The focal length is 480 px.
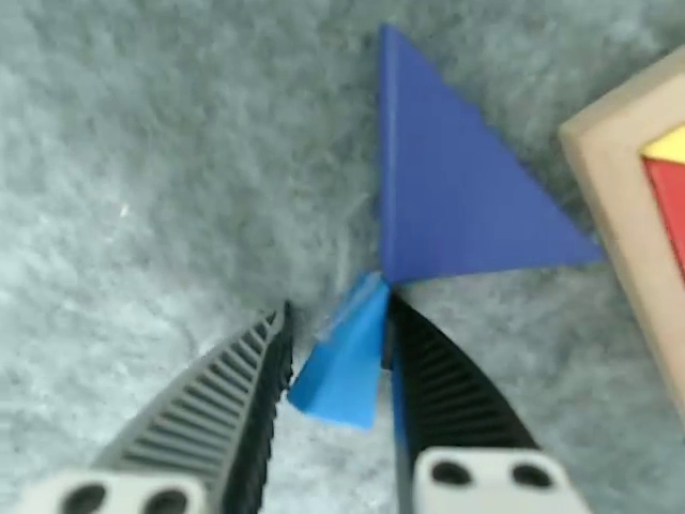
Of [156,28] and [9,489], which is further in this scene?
[9,489]

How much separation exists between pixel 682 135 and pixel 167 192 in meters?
0.10

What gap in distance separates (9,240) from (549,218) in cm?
11.6

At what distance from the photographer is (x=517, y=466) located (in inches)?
2.96

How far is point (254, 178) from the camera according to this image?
0.10 metres

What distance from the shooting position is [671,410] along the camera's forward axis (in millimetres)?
148

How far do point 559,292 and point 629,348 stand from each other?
32mm

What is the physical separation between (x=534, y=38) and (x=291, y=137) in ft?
0.16

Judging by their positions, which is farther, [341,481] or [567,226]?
[341,481]

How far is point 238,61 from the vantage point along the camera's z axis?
0.291ft

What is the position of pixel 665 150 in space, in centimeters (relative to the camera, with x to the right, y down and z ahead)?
(6.4, -2.3, 9.6)

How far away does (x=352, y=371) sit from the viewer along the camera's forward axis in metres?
0.11

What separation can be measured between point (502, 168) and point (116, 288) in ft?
0.29

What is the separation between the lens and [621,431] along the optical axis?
151 millimetres

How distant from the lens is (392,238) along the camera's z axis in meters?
0.10

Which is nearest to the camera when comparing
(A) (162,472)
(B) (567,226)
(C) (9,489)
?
(A) (162,472)

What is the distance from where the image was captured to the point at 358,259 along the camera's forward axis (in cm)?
11.2

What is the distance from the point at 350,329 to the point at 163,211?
0.05 metres

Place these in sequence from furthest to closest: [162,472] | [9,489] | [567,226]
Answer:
[9,489]
[567,226]
[162,472]

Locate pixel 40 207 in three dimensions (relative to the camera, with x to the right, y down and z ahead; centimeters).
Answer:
(-6.3, -1.2, 10.1)

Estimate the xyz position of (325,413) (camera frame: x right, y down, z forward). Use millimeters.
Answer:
(-4, 34, 111)

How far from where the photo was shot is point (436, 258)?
0.353 ft

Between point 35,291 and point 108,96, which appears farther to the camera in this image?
point 35,291
